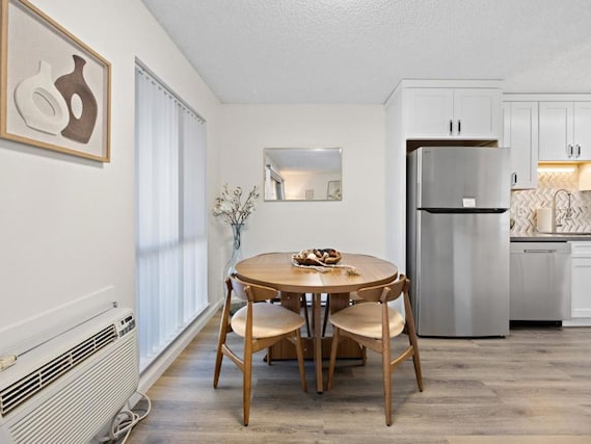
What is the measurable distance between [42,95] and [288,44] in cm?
176

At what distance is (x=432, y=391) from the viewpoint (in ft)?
6.79

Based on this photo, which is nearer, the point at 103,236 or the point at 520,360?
the point at 103,236

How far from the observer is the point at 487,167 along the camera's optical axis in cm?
287

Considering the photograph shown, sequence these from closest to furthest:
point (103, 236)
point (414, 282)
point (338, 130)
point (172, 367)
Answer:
point (103, 236) → point (172, 367) → point (414, 282) → point (338, 130)

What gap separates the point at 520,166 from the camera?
11.0ft

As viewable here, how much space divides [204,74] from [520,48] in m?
2.70

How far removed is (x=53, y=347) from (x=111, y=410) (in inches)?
17.7

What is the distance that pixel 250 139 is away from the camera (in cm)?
397

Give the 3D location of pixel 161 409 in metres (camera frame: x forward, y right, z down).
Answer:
(1.93, -0.78, 1.09)

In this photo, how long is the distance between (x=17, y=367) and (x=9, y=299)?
249 mm

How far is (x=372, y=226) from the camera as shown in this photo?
3938mm

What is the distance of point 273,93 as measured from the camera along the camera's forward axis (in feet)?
11.7

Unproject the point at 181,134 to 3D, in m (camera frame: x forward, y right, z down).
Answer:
(2.84, -0.98, -0.75)

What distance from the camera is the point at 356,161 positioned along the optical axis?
3933mm

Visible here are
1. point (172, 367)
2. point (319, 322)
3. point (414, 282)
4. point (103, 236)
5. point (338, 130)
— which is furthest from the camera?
point (338, 130)

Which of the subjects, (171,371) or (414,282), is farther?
(414,282)

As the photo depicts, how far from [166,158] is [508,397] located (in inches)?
112

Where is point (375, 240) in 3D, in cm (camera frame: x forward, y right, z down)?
(394, 98, 23)

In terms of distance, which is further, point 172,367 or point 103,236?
point 172,367

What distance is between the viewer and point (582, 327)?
125 inches

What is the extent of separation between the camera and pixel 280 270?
2.19 m

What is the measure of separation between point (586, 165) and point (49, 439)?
4.97 meters
